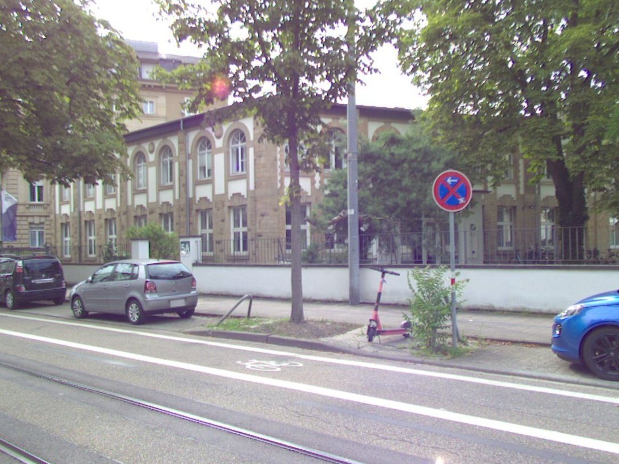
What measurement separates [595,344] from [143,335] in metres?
7.85

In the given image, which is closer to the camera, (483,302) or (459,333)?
(459,333)

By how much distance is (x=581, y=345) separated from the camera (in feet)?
22.5

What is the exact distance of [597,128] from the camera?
17.9 meters

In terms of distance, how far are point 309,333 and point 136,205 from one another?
2404 centimetres

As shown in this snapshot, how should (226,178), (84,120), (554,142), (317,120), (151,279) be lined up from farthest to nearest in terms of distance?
(226,178) → (84,120) → (554,142) → (151,279) → (317,120)

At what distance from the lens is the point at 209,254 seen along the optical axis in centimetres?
2778

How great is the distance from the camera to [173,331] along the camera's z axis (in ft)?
38.1

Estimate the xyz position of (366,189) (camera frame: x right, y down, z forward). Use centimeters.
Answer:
(193, -141, 1980)

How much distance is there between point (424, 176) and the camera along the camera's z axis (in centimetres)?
1993

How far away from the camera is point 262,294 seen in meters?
16.8

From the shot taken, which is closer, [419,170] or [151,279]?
[151,279]

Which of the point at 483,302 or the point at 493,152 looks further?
the point at 493,152

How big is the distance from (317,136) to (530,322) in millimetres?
5347

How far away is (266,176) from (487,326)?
16674 millimetres

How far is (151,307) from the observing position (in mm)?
12441

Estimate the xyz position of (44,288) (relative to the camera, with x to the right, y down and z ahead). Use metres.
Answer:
(-8.15, 1.69, 17.09)

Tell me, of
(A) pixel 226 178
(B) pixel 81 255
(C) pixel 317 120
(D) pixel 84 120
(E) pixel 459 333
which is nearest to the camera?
(E) pixel 459 333

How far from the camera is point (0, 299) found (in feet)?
56.8

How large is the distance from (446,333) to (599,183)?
16.2 metres

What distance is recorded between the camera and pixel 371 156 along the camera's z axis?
70.3 ft

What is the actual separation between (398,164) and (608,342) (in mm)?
14203

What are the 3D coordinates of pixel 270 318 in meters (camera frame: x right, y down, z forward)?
(-0.87, 1.86, 12.55)
